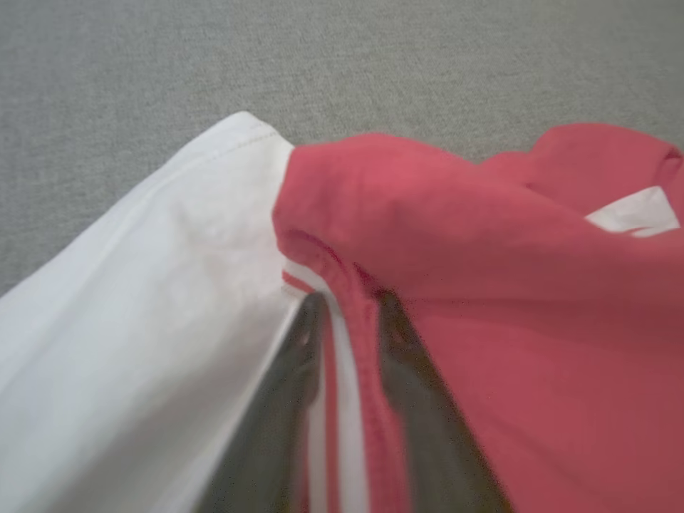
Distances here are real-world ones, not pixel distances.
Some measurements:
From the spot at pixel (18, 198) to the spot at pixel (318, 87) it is 11.6 centimeters.
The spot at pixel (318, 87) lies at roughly 14.9 centimeters from the camera.
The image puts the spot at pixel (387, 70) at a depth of 15.9 centimeters.
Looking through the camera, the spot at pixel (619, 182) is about 12.3 centimeters away.
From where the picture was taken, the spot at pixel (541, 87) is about 16.7 centimeters away.
